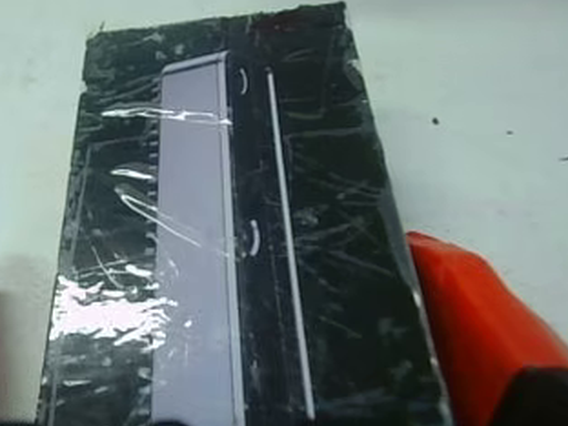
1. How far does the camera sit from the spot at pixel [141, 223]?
Close to 9.6 centimeters.
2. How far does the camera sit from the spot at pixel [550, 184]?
Close to 14.4 centimeters.
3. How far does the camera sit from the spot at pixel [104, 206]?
Close to 9.9 centimeters.
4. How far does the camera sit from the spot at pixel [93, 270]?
Close to 8.9 centimeters.
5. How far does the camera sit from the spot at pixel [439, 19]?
Close to 18.8 centimeters.
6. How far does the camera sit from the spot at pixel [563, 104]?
Close to 16.4 centimeters.
